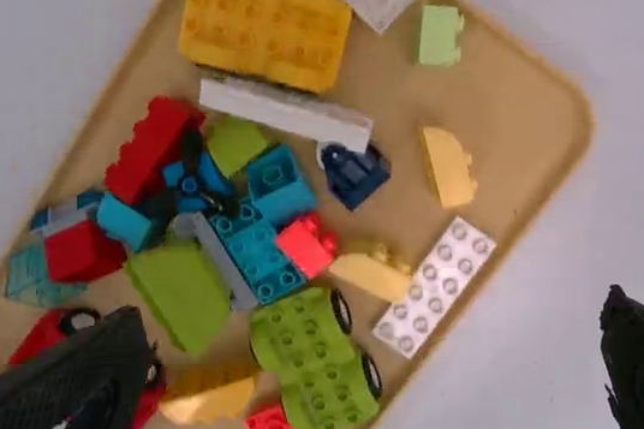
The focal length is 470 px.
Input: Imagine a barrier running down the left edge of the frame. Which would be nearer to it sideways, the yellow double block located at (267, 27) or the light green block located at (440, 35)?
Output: the yellow double block
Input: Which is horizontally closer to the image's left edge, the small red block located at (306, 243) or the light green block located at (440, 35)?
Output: the small red block
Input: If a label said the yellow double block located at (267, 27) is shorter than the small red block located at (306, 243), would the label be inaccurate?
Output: yes
